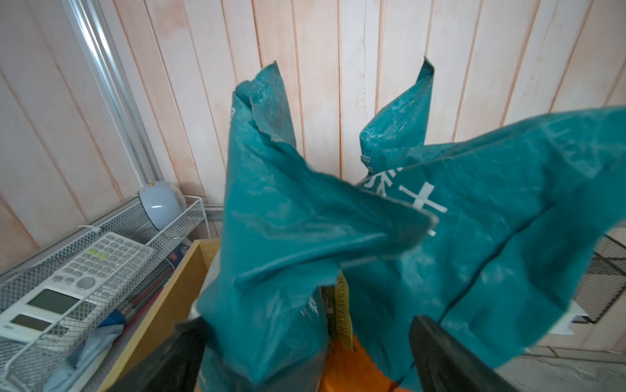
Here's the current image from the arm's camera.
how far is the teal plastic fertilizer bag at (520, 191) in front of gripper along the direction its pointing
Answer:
1.9 cm
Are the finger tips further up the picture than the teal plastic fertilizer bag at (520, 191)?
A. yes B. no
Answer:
B
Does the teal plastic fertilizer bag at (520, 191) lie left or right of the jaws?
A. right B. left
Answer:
A
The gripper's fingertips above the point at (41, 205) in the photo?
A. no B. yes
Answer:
A
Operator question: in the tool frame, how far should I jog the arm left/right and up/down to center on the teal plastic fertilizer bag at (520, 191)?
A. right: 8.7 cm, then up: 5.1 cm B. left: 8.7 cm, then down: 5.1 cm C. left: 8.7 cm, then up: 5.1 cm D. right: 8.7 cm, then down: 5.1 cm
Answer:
A
